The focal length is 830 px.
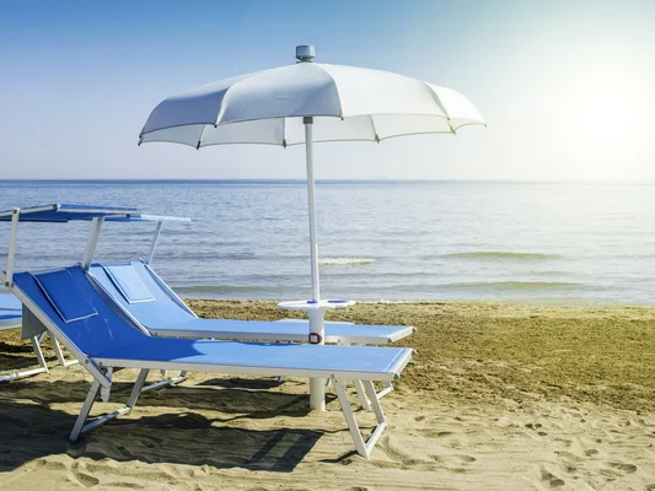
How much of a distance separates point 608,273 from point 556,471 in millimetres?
14053

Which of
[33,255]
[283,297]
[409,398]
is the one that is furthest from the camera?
[33,255]

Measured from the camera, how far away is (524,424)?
5.05 m

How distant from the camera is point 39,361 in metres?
6.51

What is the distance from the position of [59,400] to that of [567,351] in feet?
14.3

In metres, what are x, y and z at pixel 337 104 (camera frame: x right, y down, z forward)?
(0.05, -0.77, 4.55)

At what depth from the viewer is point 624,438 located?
4.75m

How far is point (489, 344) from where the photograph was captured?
784 centimetres

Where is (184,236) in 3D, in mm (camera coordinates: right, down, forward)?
(-4403, -285, 25715)

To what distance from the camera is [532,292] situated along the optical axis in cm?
1419

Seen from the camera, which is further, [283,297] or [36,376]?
[283,297]

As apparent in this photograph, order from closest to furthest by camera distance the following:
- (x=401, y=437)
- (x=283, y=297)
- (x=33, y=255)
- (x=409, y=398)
(x=401, y=437)
(x=409, y=398)
(x=283, y=297)
(x=33, y=255)

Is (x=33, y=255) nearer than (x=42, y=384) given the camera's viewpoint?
No

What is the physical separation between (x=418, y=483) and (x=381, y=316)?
578cm

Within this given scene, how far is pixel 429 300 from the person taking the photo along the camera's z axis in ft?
43.0

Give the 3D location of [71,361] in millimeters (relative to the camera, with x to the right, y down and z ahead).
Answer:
(-2129, 967, 6943)

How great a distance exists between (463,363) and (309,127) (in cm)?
256

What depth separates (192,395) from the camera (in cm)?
585

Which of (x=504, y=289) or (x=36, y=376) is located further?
(x=504, y=289)

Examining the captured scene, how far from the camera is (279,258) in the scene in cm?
1995

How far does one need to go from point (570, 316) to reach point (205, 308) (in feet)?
14.7

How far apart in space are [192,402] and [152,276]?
1.37 m

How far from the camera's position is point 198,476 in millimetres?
4108
